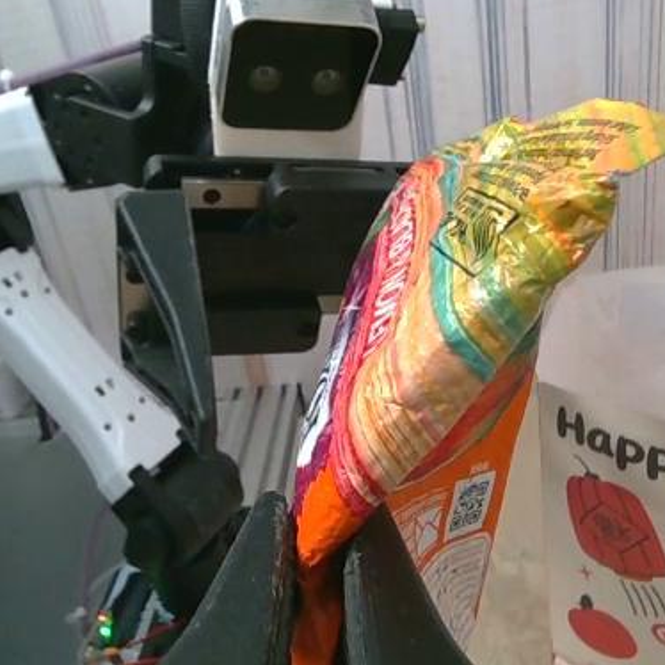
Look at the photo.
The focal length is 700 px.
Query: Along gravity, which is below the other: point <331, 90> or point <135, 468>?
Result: Point <135, 468>
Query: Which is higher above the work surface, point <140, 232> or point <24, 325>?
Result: Point <140, 232>
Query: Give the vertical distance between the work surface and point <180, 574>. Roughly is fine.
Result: About 3 inches
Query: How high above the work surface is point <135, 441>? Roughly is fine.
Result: About 7 inches
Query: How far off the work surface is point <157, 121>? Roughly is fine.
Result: About 16 inches
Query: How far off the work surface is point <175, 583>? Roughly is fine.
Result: About 2 inches
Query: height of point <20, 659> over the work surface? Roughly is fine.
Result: About 0 inches
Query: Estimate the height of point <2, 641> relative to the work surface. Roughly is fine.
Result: About 0 inches
